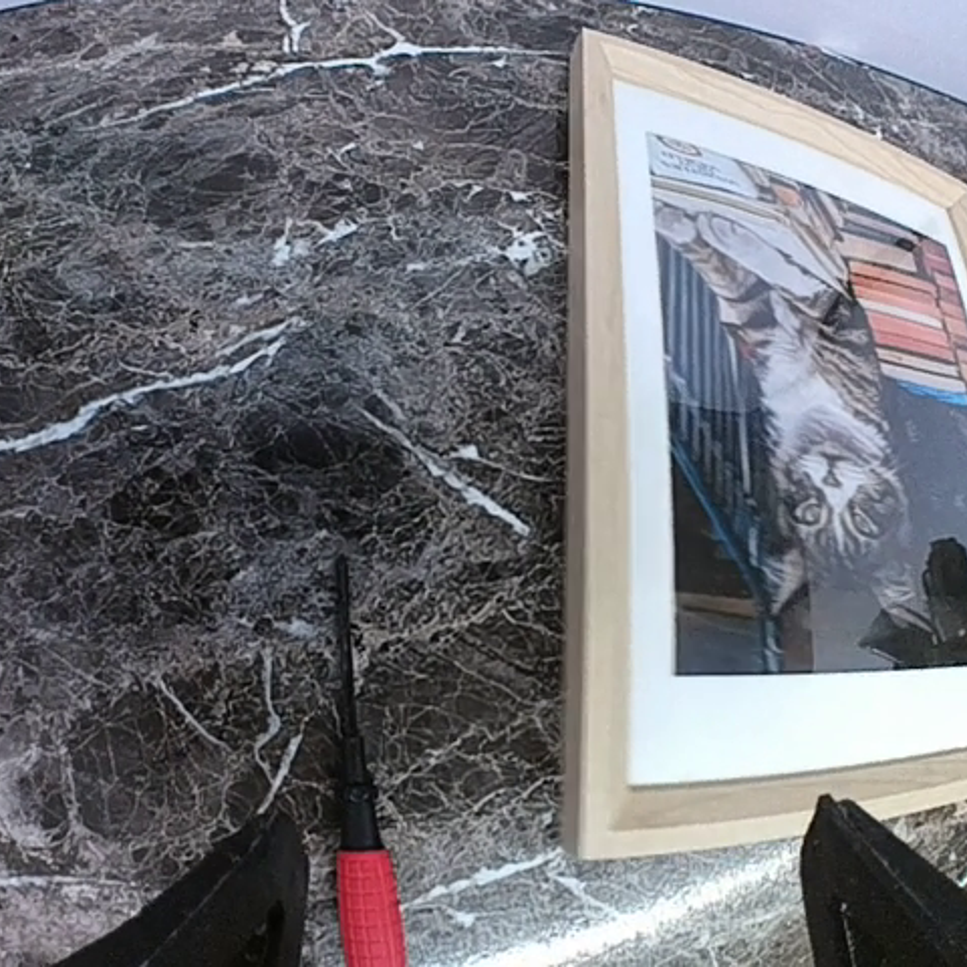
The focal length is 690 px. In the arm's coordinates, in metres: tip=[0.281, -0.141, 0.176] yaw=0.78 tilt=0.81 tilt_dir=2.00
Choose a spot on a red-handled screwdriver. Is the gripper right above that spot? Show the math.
Red-handled screwdriver: at (371, 931)
Going straight down, the gripper lands at: (408, 767)
Gap right in the picture: about -0.017 m
Gap up in the picture: about -0.059 m
Picture right, in the arm's axes = (cos(yaw), sin(yaw)) = (cos(0.78), sin(0.78)) = (0.711, 0.703)
Picture up, in the arm's axes = (-sin(yaw), cos(yaw)) = (-0.703, 0.711)
Move = gap right * picture right + gap up * picture up = -0.017 * (0.711, 0.703) + (-0.059) * (-0.703, 0.711) = (0.029, -0.054) m
Target = tip + move = (0.281, -0.141) + (0.029, -0.054) = (0.310, -0.195) m
Distance to move = sqrt(0.029^2 + (-0.054)^2) = 0.061 m
Lined up (within 0.02 m)? 0.061 >= 0.02, so no
